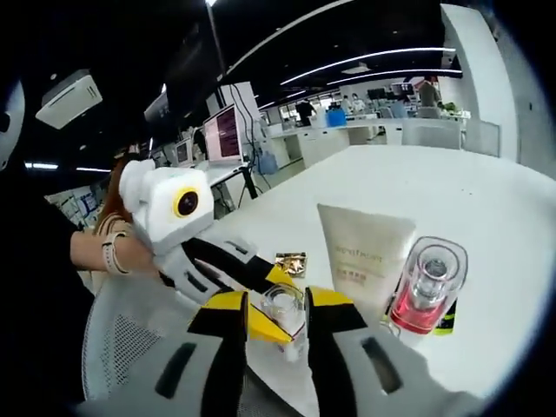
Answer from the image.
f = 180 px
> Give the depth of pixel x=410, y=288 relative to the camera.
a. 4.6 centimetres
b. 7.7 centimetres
b
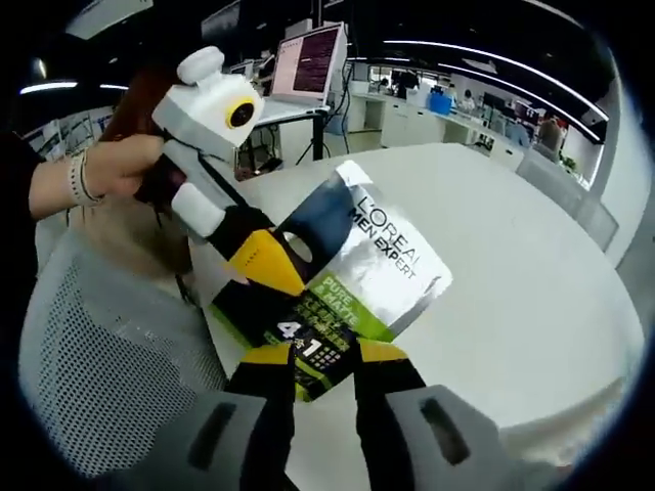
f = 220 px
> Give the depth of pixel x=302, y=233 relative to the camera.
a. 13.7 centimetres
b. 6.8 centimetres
a
